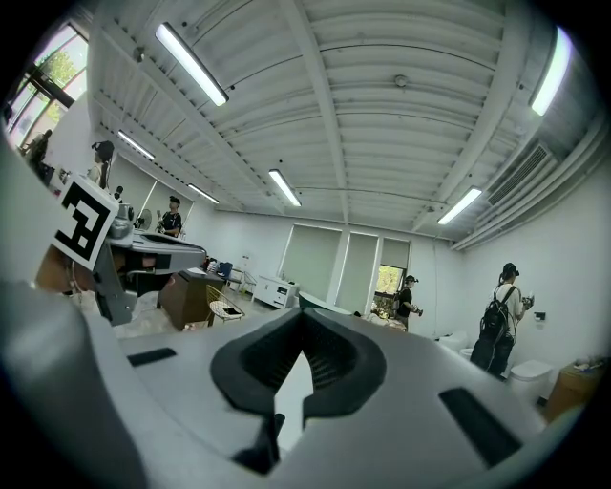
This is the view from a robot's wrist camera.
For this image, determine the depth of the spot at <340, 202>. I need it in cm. roughly 317.3 cm
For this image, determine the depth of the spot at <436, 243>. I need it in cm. roughly 282.0 cm
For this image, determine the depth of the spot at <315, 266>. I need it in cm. roughly 379.1 cm
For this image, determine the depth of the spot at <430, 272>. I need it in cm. roughly 271.9 cm
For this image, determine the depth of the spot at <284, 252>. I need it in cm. roughly 403.6 cm
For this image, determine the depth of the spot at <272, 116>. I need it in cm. roughly 149.8 cm
